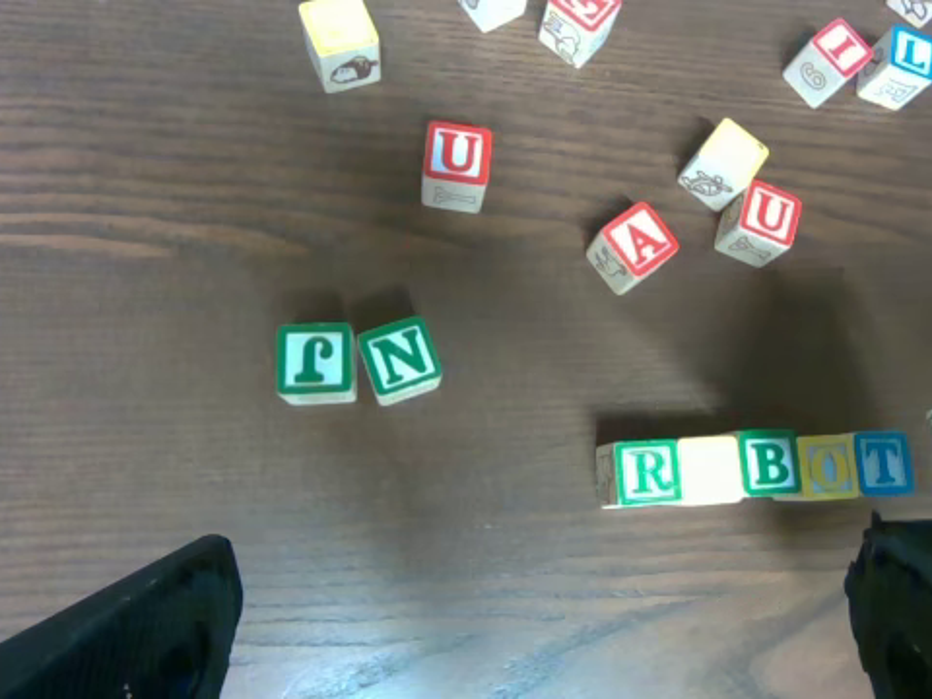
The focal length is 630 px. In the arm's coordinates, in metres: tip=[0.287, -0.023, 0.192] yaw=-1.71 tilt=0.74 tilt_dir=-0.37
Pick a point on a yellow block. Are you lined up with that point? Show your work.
Yellow block: pixel (826, 453)
Spot straight below the gripper: (444, 535)
Offset right in the picture ≈ 0.173 m
Offset up in the picture ≈ 0.039 m
Picture right, in the arm's axes = (cos(yaw), sin(yaw)) = (cos(-1.71), sin(-1.71)) = (-0.139, -0.990)
Picture up, in the arm's axes = (-sin(yaw), cos(yaw)) = (0.990, -0.139)
Move = offset right · picture right + offset up · picture up = 0.173 · (-0.139, -0.990) + 0.039 · (0.990, -0.139) = (0.015, -0.177) m
Goal = tip + move = (0.287, -0.023) + (0.015, -0.177) = (0.302, -0.200) m
Distance to move = √(0.015² + (-0.177)²) = 0.178 m
Lined up (within 0.02 m)? 0.178 ≥ 0.02, so no
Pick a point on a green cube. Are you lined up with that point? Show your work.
Green cube: pixel (315, 356)
Spot straight below the gripper: (444, 535)
Offset right in the picture ≈ -0.059 m
Offset up in the picture ≈ 0.073 m
Picture right, in the arm's axes = (cos(yaw), sin(yaw)) = (cos(-1.71), sin(-1.71)) = (-0.139, -0.990)
Picture up, in the arm's axes = (-sin(yaw), cos(yaw)) = (0.990, -0.139)
Move = offset right · picture right + offset up · picture up = -0.059 · (-0.139, -0.990) + 0.073 · (0.990, -0.139) = (0.080, 0.048) m
Goal = tip + move = (0.287, -0.023) + (0.080, 0.048) = (0.367, 0.025) m
Distance to move = √(0.080² + 0.048²) = 0.093 m
Lined up (within 0.02 m)? 0.093 ≥ 0.02, so no
